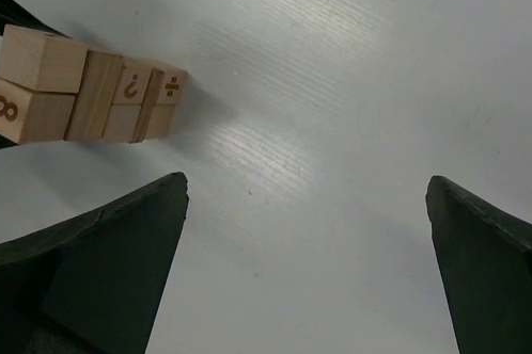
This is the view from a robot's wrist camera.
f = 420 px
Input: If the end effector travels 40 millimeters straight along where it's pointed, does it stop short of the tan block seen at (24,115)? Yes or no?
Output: Yes
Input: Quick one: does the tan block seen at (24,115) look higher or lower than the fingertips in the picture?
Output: The tan block seen at (24,115) is higher in the picture.
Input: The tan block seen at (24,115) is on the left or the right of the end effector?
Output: Confirmed: left.
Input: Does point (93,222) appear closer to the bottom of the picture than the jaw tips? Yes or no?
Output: Yes.
